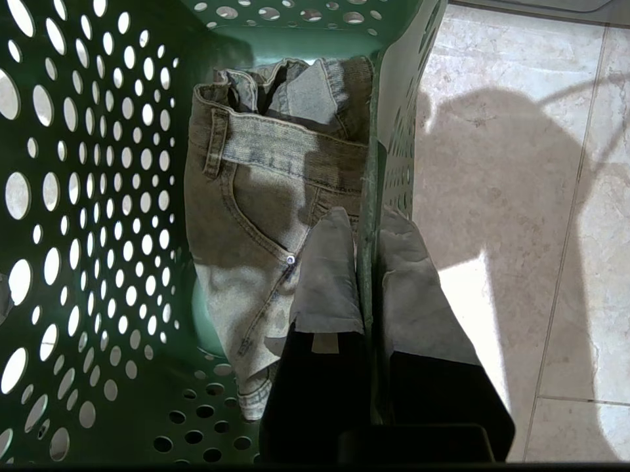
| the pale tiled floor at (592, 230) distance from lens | 0.431 m |
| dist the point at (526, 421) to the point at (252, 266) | 0.353 m |
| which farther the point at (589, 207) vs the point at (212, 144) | the point at (589, 207) |
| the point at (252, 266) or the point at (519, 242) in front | the point at (252, 266) |
